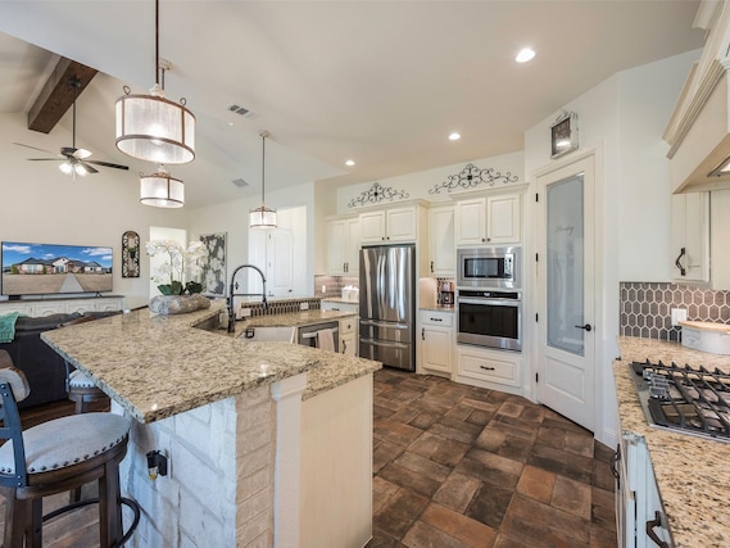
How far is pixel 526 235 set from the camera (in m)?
3.59

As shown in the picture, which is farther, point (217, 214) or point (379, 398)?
point (217, 214)

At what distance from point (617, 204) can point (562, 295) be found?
2.97 ft

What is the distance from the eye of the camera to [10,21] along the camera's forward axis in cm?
208

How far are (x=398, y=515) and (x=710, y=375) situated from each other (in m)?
1.63

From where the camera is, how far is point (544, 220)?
128 inches

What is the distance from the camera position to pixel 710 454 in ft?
2.89

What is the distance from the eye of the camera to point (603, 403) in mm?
2600

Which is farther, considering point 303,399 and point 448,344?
point 448,344

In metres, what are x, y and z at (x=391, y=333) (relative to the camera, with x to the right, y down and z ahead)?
(0.36, 0.82, 4.47)

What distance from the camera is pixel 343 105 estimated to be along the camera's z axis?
3.11 m

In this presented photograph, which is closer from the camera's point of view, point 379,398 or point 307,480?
point 307,480

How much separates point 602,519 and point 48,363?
15.1 feet

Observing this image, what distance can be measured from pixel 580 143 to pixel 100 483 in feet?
12.6

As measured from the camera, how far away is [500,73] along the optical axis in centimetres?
256

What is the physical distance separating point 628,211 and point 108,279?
8471mm

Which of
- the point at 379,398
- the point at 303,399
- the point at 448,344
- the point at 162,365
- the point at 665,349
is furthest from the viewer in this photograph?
the point at 448,344

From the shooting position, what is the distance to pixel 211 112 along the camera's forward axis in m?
3.50

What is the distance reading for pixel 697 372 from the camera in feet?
4.90

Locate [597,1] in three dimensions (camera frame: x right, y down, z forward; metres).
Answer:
(1.32, -1.56, 1.90)

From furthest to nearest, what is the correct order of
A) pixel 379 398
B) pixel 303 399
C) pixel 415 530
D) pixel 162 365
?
pixel 379 398 > pixel 415 530 > pixel 303 399 > pixel 162 365

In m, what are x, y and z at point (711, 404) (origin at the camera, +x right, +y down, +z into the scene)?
(1.16, 0.44, 1.13)

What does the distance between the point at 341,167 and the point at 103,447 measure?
14.4 ft
